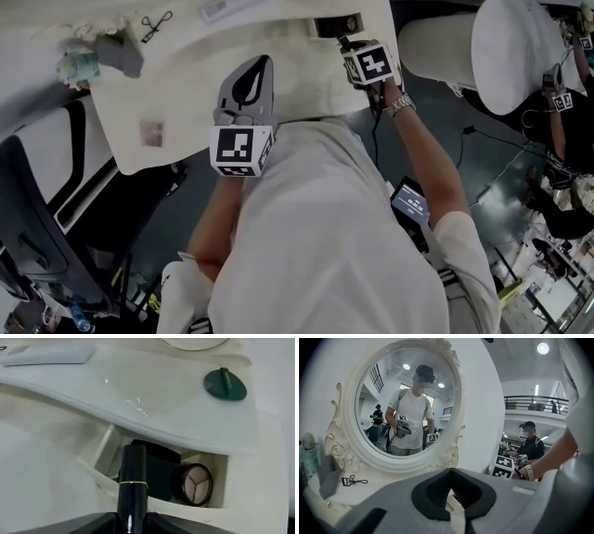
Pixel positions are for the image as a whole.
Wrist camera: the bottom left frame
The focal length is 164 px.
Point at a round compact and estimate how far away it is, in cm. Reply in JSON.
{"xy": [196, 483], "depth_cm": 18.1}
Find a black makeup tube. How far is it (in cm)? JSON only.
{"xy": [132, 492], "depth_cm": 11.4}
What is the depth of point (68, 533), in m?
0.069
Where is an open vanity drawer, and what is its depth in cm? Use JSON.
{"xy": [102, 455], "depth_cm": 18.0}
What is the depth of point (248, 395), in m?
0.179
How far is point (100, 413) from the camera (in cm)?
18.3
